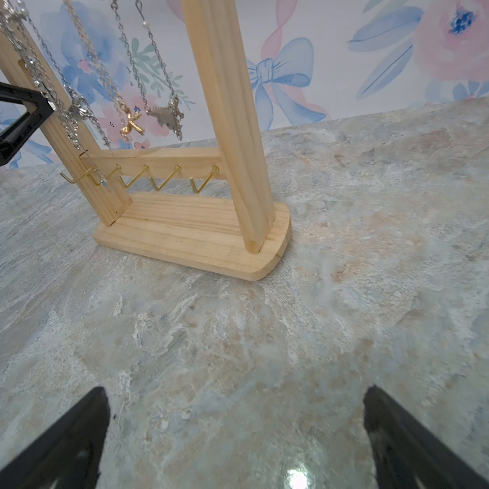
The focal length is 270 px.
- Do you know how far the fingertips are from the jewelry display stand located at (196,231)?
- 22.1 cm away.
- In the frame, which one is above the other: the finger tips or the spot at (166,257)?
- In the frame, the spot at (166,257) is above the finger tips.
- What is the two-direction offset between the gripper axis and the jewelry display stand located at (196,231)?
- Move the gripper 5.1 cm left and 3.4 cm down.
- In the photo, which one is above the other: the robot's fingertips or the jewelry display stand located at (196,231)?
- The jewelry display stand located at (196,231) appears above the robot's fingertips in the photo.
